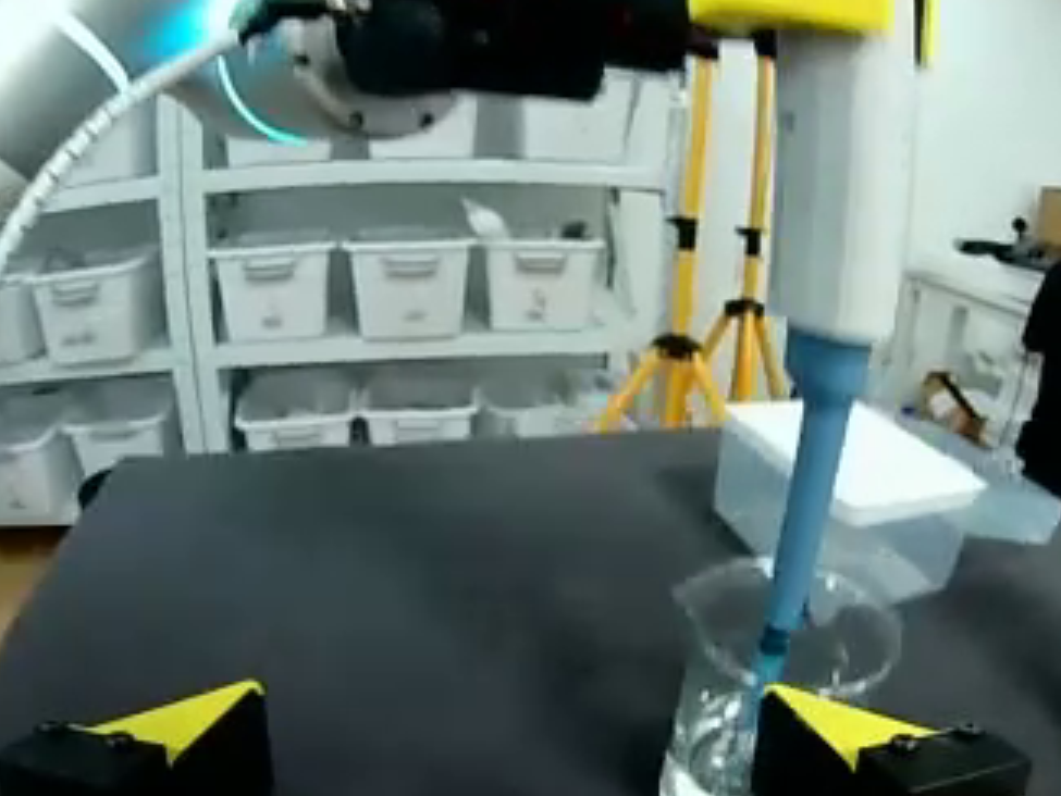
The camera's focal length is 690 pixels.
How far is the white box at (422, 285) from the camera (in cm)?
156.6
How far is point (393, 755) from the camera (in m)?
0.235
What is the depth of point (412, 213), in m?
1.808
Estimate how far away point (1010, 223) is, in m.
2.360
